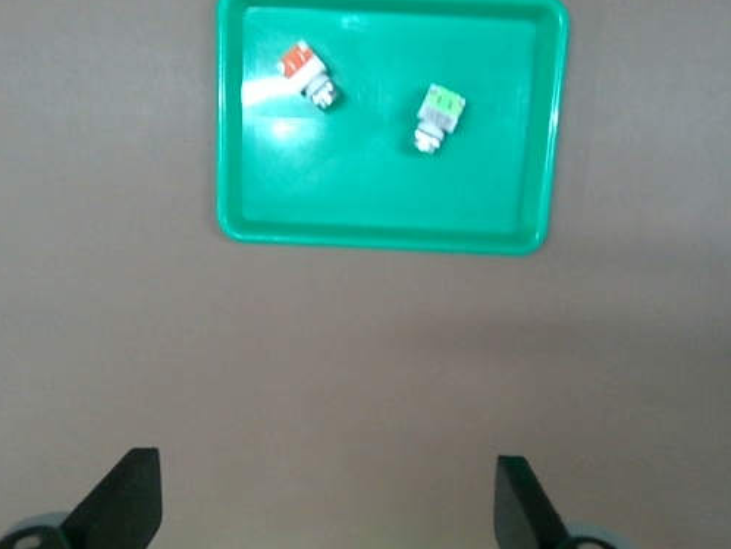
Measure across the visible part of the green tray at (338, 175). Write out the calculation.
Actual span ~ 33.4 cm
Opposite edges: (219, 109), (557, 125)
Apparent span = sqrt((557 - 219)**2 + (125 - 109)**2) = 338 px
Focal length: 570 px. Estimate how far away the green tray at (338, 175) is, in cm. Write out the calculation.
Depth = focal length * actual span / apparent span = 570 * 33.4 / 338 = 56.3 cm
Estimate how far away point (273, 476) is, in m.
0.663
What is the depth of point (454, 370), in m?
0.636
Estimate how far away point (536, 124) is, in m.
0.573
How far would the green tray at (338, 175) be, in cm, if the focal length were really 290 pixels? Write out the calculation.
Depth = focal length * actual span / apparent span = 290 * 33.4 / 338 = 28.7 cm
